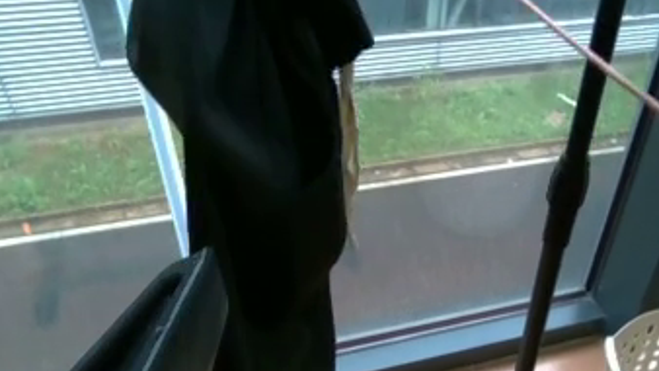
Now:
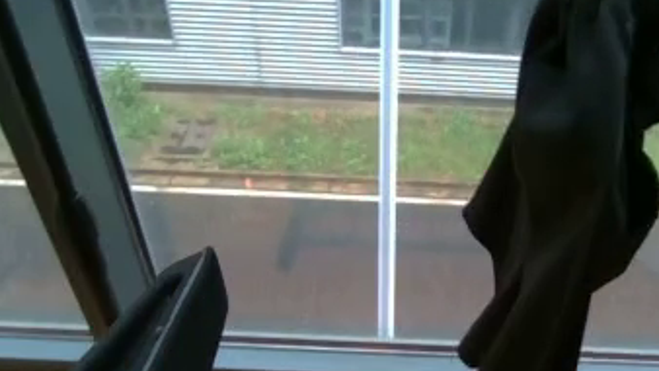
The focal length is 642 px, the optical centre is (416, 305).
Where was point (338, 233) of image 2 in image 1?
[145, 260]
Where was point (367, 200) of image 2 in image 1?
[167, 219]
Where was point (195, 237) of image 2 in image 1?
out of view
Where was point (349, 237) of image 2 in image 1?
[159, 260]
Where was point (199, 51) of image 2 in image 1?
out of view
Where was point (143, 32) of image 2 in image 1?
out of view
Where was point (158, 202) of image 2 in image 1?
out of view
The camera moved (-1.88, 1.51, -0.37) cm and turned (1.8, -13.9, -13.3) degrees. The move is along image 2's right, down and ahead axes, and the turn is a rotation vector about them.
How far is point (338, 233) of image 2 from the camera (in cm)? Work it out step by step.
Same point in image 1: (145, 260)
Lens distortion: small
Corrected for the turn = (145, 260) rotated by (-1.8, 13.9, 13.3) degrees = (327, 243)
Parallax in x = 327 − 338 = -11 px
Pixels from centre = 327 − 416 = -89 px
Depth = (focal length × move right − pixels from centre × move ahead) / parallax = (642 × (-1.88) − (-89) × (-0.37)) / (-11) = (-1206.96 − 32.93) / (-11) = -1239.89 / (-11) = 112.7 cm
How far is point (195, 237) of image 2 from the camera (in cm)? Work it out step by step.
Same point in image 1: out of view, so can't triangulate
Estimated depth ≈ 115.8 cm
